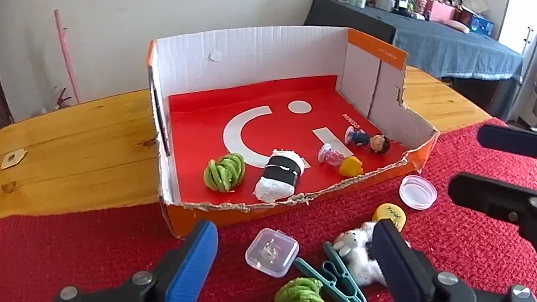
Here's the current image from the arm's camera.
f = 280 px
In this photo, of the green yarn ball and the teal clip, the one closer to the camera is the teal clip.
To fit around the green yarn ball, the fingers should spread 4.0 centimeters.
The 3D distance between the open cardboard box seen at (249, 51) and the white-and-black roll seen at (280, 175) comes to 20.0 centimeters.
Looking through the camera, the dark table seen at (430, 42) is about 92.3 centimeters away.
